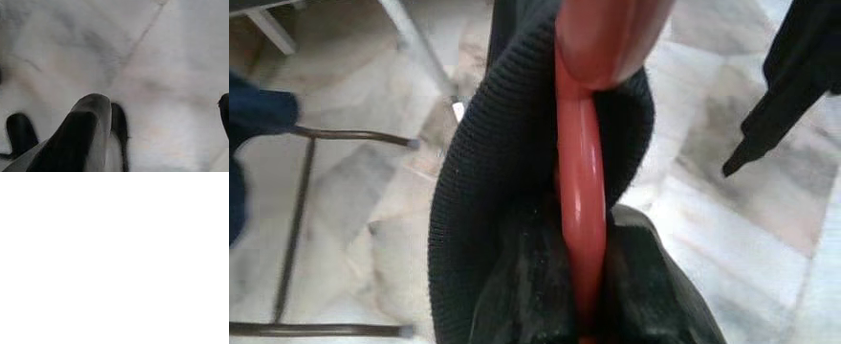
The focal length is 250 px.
[request] How far does the marble floor located at (x=210, y=23) lie from the point of view of this shot?
[A] 27.6 centimeters [B] 19.2 centimeters [C] 39.8 centimeters [D] 57.5 centimeters
[reply] D
[request] Estimate the distance that separates the marble floor located at (x=210, y=23) and point (x=37, y=61).
[A] 44.1 centimeters [B] 25.8 centimeters
[reply] A
[request] How much is the distance from point (x=197, y=61) to point (x=125, y=104)?
[A] 20.4 centimeters [B] 30.2 centimeters
[reply] A
[request] If I'm looking through this camera, how far away is point (x=11, y=141)?
[A] 63.9 centimeters [B] 96.7 centimeters [C] 27.9 centimeters [D] 42.2 centimeters
[reply] A
[request] How far into the scene is point (x=187, y=30), counting from the camera?
[A] 58.4 centimeters [B] 32.4 centimeters [C] 18.0 centimeters
[reply] A
